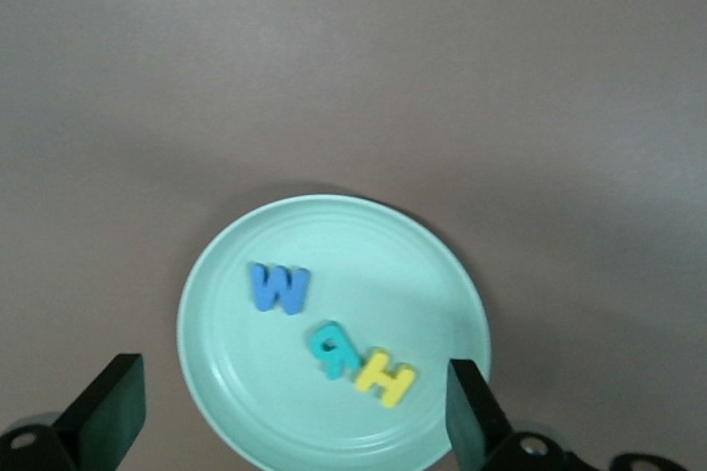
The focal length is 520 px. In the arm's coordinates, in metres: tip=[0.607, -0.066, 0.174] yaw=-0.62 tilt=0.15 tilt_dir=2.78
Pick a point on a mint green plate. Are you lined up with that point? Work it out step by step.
Mint green plate: pixel (385, 280)
Spot straight below the gripper: (351, 251)
Error right in the image ≈ 0.021 m
Error up in the image ≈ -0.019 m
Image right, in the arm's axes = (cos(yaw), sin(yaw)) = (cos(-0.62), sin(-0.62)) = (0.814, -0.581)
Image up, in the arm's axes = (-sin(yaw), cos(yaw)) = (0.581, 0.814)
Move = error right × image right + error up × image up = 0.021 × (0.814, -0.581) + (-0.019) × (0.581, 0.814) = (0.006, -0.028) m
Goal = tip + move = (0.607, -0.066) + (0.006, -0.028) = (0.613, -0.094) m
Distance to move = √(0.006² + (-0.028)²) = 0.029 m
Lined up (within 0.02 m)? 0.029 ≥ 0.02, so no
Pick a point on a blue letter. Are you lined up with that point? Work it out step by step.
Blue letter: pixel (285, 284)
Spot straight below the gripper: (351, 251)
Error right in the image ≈ -0.044 m
Error up in the image ≈ -0.021 m
Image right, in the arm's axes = (cos(yaw), sin(yaw)) = (cos(-0.62), sin(-0.62)) = (0.814, -0.581)
Image up, in the arm's axes = (-sin(yaw), cos(yaw)) = (0.581, 0.814)
Move = error right × image right + error up × image up = -0.044 × (0.814, -0.581) + (-0.021) × (0.581, 0.814) = (-0.048, 0.008) m
Goal = tip + move = (0.607, -0.066) + (-0.048, 0.008) = (0.559, -0.058) m
Distance to move = √((-0.048)² + 0.008²) = 0.049 m
Lined up (within 0.02 m)? 0.049 ≥ 0.02, so no
